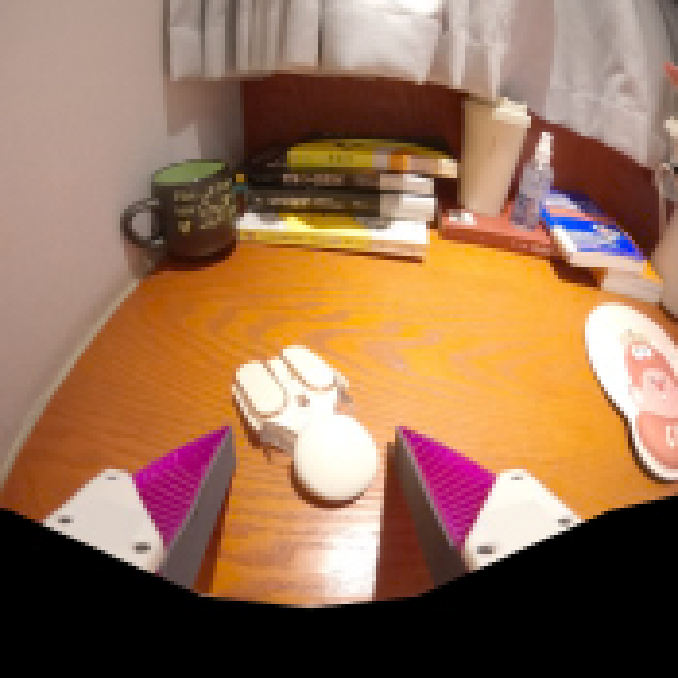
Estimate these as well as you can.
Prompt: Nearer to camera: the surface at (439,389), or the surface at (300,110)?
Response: The surface at (439,389)

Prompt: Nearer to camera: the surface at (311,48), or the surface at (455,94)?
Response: The surface at (311,48)

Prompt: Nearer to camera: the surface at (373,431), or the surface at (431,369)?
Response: The surface at (373,431)

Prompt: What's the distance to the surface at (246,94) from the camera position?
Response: 0.428 m

